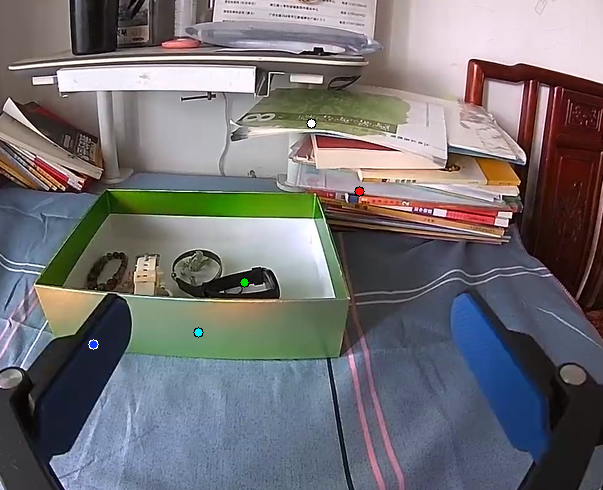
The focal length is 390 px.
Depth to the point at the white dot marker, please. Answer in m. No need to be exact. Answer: 0.43
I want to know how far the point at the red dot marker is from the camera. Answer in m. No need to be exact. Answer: 0.48
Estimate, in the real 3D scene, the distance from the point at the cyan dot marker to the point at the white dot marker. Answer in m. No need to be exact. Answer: 0.26
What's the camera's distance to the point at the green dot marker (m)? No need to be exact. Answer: 0.42
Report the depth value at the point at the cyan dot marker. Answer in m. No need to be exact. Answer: 0.31
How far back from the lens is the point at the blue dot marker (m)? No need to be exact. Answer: 0.09
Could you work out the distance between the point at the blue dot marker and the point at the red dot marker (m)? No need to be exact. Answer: 0.42
